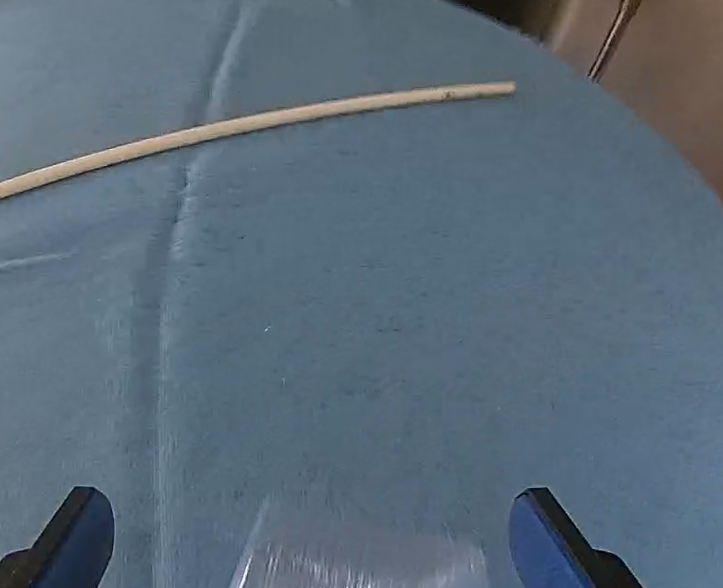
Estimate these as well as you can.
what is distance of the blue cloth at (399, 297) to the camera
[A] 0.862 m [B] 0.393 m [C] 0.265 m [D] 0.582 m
[C] 0.265 m
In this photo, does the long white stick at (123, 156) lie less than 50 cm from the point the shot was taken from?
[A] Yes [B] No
[A] Yes
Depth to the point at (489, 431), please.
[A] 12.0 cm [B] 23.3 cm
[B] 23.3 cm
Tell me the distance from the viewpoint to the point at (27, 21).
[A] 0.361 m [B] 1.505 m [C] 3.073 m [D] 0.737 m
[A] 0.361 m
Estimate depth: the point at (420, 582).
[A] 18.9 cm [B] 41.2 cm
[A] 18.9 cm
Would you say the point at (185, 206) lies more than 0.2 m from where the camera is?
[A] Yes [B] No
[A] Yes
